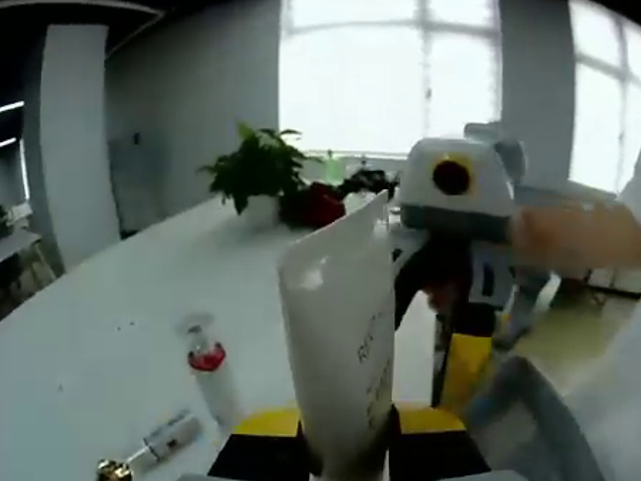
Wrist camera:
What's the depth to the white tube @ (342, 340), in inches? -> 2.7 inches or so.
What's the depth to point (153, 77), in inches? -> 95.1 inches or so.
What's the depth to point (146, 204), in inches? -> 115.7 inches or so.
